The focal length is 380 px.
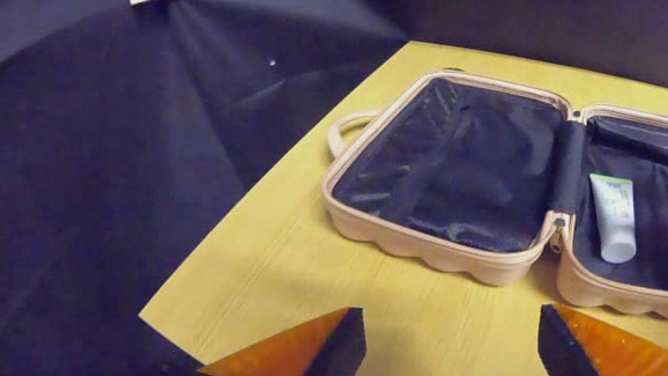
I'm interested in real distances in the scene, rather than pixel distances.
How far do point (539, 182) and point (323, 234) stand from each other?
9.64 inches

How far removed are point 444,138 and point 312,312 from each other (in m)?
0.273

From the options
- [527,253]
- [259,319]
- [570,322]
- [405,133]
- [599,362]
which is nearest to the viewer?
[599,362]

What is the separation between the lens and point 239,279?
15.35 inches

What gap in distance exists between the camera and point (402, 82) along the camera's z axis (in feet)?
2.097

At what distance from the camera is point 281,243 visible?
416 mm

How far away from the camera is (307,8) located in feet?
2.188

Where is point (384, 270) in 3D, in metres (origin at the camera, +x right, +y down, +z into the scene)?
(0.047, 0.095, 0.367)

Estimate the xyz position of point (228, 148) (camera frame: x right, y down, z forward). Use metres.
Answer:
(-0.222, -0.084, 0.743)

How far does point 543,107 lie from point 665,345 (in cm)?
38.2

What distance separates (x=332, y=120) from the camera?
1.900ft

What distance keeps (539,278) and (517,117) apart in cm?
24.1

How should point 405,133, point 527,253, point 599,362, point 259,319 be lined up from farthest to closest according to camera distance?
point 405,133, point 259,319, point 527,253, point 599,362

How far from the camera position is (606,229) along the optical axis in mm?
302

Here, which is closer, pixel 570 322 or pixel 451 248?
pixel 570 322

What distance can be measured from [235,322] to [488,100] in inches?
17.54

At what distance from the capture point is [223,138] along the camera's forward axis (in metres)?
0.730

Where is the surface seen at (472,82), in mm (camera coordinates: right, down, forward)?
(195, -173, 484)

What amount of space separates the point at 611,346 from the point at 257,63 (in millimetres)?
752

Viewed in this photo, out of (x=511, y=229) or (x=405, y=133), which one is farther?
(x=405, y=133)

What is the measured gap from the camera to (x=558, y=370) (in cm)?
10.2

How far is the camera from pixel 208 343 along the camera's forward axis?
34.0cm

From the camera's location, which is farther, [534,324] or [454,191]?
[454,191]
